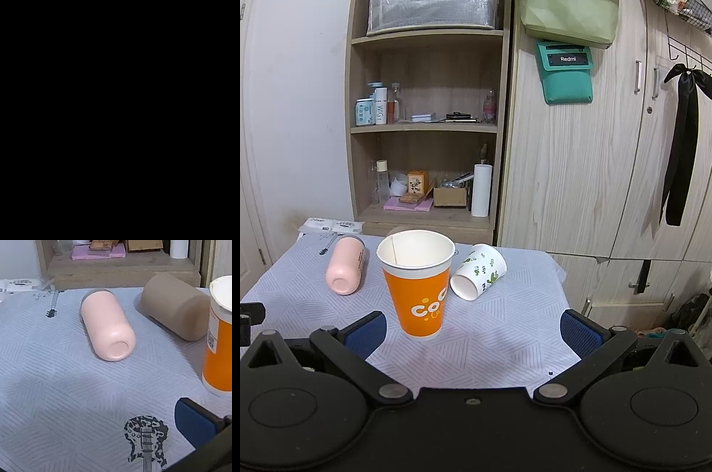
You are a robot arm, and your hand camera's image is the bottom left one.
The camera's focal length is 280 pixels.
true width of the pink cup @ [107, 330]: 60 millimetres
